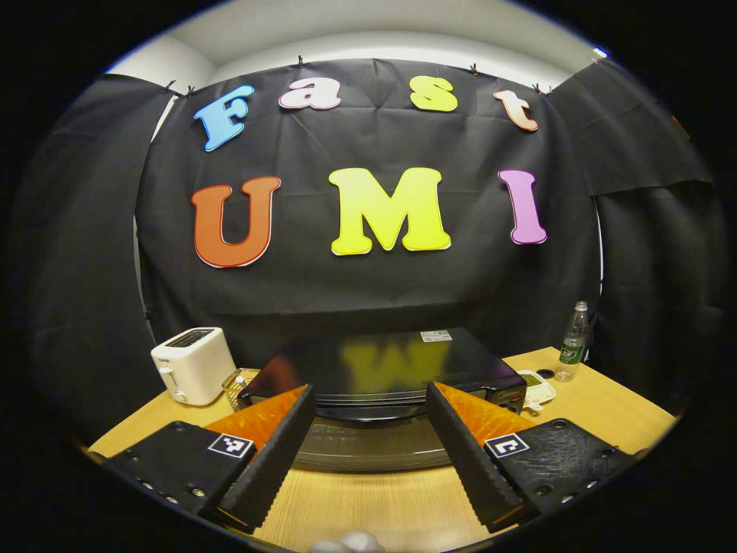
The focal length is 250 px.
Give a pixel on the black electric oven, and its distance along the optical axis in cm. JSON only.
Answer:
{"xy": [378, 365], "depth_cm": 29.2}

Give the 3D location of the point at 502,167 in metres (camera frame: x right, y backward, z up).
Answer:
(0.433, -0.638, 0.406)

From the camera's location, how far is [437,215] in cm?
65.4

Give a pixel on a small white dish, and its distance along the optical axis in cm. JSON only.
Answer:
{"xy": [537, 385], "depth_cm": 37.5}

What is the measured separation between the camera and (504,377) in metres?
0.217

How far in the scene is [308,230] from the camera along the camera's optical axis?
0.634 meters

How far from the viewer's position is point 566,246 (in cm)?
66.5

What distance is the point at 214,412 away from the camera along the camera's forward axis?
0.370 m

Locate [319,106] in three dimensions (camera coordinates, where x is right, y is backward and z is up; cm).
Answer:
(-16.7, -61.9, 64.6)

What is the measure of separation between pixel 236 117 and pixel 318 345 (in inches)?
35.16

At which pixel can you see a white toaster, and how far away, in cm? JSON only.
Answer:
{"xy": [193, 365], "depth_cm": 37.1}

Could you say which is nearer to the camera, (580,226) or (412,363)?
(412,363)

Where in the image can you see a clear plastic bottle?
(573,342)

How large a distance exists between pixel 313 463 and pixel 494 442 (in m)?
0.311

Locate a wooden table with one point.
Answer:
[378,511]

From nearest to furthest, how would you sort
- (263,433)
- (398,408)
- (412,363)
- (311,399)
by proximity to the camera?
1. (263,433)
2. (311,399)
3. (398,408)
4. (412,363)

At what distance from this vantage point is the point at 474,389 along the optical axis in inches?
8.22

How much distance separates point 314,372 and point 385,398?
0.106m

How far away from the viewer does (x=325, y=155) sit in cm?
63.1

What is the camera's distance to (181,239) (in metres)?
0.601

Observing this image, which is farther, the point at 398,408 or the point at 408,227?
the point at 408,227

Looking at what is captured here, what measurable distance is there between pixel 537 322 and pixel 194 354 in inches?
38.74
